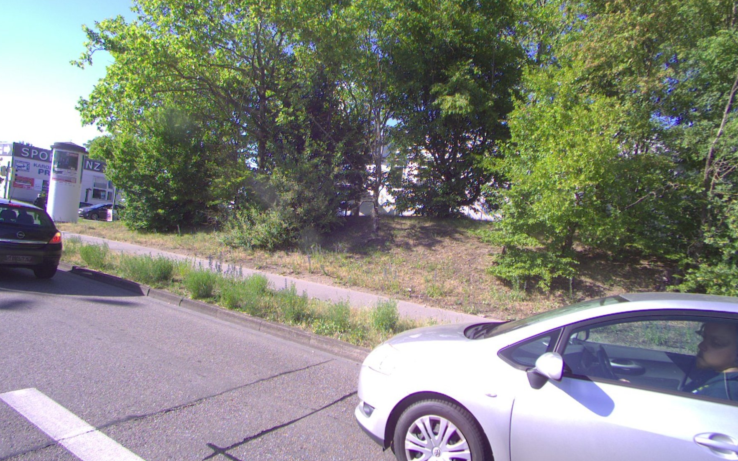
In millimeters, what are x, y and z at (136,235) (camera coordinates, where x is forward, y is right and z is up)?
(15508, -8880, -192)

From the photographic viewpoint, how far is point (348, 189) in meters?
18.3

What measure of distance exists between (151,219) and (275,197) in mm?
6135

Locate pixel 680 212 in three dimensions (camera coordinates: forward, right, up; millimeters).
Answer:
(9296, 6864, 380)

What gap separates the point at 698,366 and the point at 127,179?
756 inches

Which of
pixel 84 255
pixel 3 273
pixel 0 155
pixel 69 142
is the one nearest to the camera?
pixel 3 273

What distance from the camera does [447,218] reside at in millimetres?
16050

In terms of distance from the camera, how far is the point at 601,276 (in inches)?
406

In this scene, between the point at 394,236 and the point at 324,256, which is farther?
the point at 394,236

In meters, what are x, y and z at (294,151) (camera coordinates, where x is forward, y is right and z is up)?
(15.94, -2.86, 2.91)

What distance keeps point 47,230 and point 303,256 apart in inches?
274

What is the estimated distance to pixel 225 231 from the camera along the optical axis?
15301mm

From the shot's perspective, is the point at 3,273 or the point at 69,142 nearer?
the point at 3,273

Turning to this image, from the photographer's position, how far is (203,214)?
17.6 m

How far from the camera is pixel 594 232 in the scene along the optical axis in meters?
9.19

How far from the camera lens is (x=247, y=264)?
1277 cm

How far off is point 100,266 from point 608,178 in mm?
11592

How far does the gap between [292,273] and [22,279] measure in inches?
238

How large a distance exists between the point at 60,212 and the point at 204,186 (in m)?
9.24

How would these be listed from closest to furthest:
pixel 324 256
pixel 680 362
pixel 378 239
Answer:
pixel 680 362 < pixel 324 256 < pixel 378 239

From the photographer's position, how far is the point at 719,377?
119 inches

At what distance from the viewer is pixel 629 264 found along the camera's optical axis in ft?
35.2

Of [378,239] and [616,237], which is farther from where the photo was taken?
[378,239]
